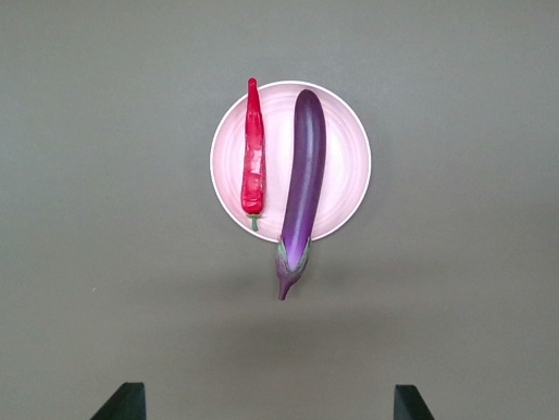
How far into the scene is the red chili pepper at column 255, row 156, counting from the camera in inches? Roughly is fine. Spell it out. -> twenty inches
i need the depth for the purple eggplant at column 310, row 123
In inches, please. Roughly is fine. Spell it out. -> nineteen inches
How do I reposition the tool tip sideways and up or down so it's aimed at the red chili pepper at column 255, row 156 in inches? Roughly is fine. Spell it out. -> left: two inches and up: five inches
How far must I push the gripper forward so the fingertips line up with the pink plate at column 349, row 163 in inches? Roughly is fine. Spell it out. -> fifteen inches
